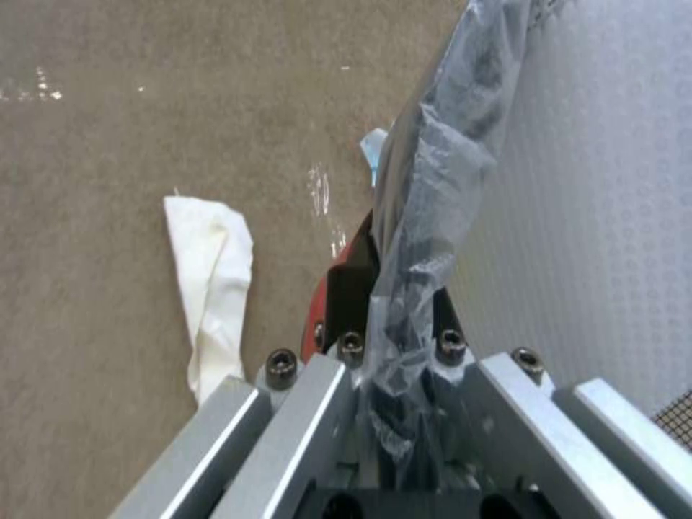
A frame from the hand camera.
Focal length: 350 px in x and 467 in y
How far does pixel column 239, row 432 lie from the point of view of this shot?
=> 76 mm.
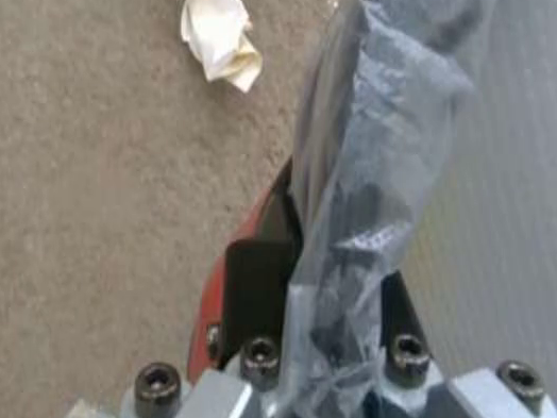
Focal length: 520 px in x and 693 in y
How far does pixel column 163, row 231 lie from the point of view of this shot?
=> 427 mm.
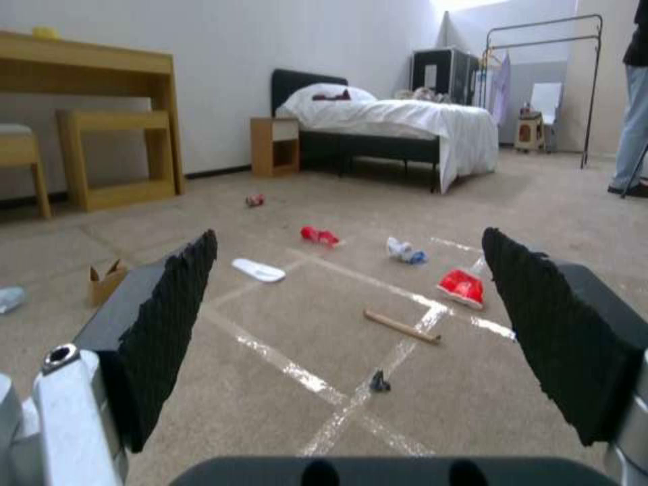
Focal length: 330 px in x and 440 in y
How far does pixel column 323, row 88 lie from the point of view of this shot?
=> 3665 mm.
